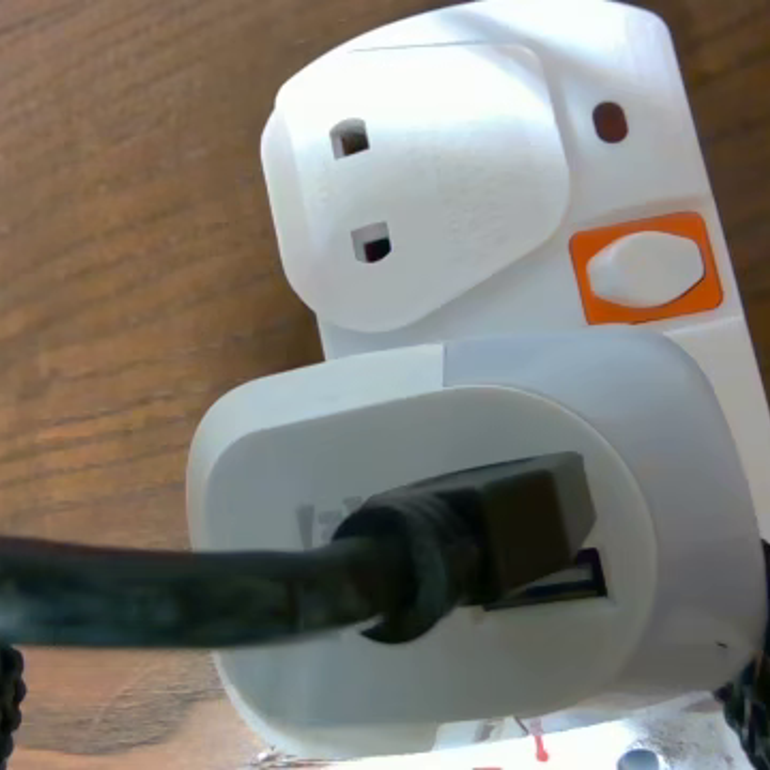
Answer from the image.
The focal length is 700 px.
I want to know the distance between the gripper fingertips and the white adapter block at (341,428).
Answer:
3.2 centimeters
